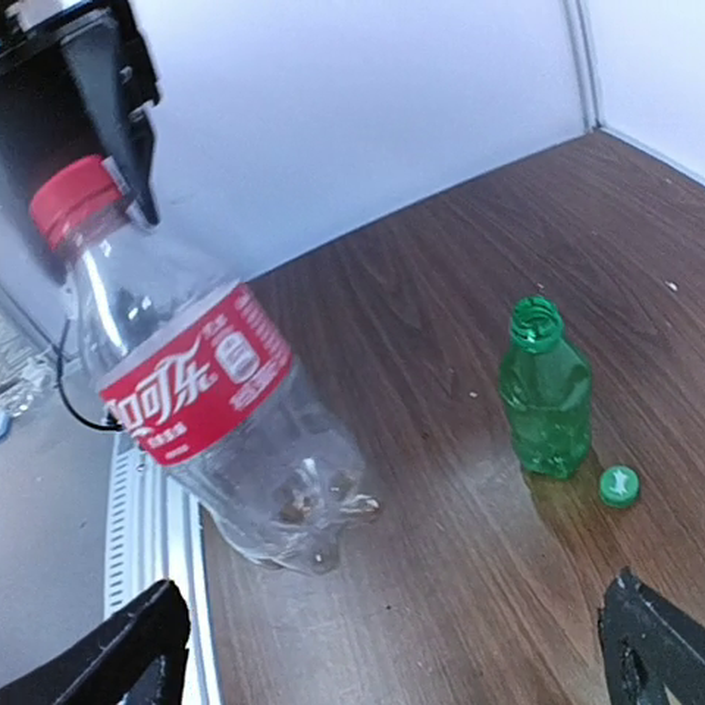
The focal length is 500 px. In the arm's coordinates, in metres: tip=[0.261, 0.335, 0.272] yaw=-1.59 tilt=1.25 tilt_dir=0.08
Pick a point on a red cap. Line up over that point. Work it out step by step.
Red cap: at (81, 190)
Where the gripper would land: below the picture
Error right in the picture ≈ -0.069 m
Error up in the picture ≈ 0.090 m
Picture right, in the arm's axes = (cos(yaw), sin(yaw)) = (cos(-1.59), sin(-1.59)) = (-0.019, -1.000)
Picture up, in the arm's axes = (-sin(yaw), cos(yaw)) = (1.000, -0.019)
Move = error right × picture right + error up × picture up = -0.069 × (-0.019, -1.000) + 0.090 × (1.000, -0.019) = (0.091, 0.067) m
Goal = tip + move = (0.261, 0.335) + (0.091, 0.067) = (0.352, 0.402) m
Distance to move = √(0.091² + 0.067²) = 0.113 m
Lined up before moving (within 0.02 m)? 0.113 ≥ 0.02, so no
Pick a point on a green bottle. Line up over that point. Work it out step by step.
Green bottle: at (545, 373)
Where the gripper would land: below the picture
Error right in the picture ≈ 0.057 m
Error up in the picture ≈ 0.168 m
Picture right, in the arm's axes = (cos(yaw), sin(yaw)) = (cos(-1.59), sin(-1.59)) = (-0.019, -1.000)
Picture up, in the arm's axes = (-sin(yaw), cos(yaw)) = (1.000, -0.019)
Move = error right × picture right + error up × picture up = 0.057 × (-0.019, -1.000) + 0.168 × (1.000, -0.019) = (0.167, -0.060) m
Goal = tip + move = (0.261, 0.335) + (0.167, -0.060) = (0.428, 0.275) m
Distance to move = √(0.167² + (-0.060)²) = 0.177 m
Lined up before moving (within 0.02 m)? 0.177 ≥ 0.02, so no
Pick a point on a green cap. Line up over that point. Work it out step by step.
Green cap: at (620, 483)
Where the gripper would land: below the picture
Error right in the picture ≈ 0.102 m
Error up in the picture ≈ 0.143 m
Picture right, in the arm's axes = (cos(yaw), sin(yaw)) = (cos(-1.59), sin(-1.59)) = (-0.019, -1.000)
Picture up, in the arm's axes = (-sin(yaw), cos(yaw)) = (1.000, -0.019)
Move = error right × picture right + error up × picture up = 0.102 × (-0.019, -1.000) + 0.143 × (1.000, -0.019) = (0.141, -0.105) m
Goal = tip + move = (0.261, 0.335) + (0.141, -0.105) = (0.402, 0.230) m
Distance to move = √(0.141² + (-0.105)²) = 0.176 m
Lined up before moving (within 0.02 m)? 0.176 ≥ 0.02, so no
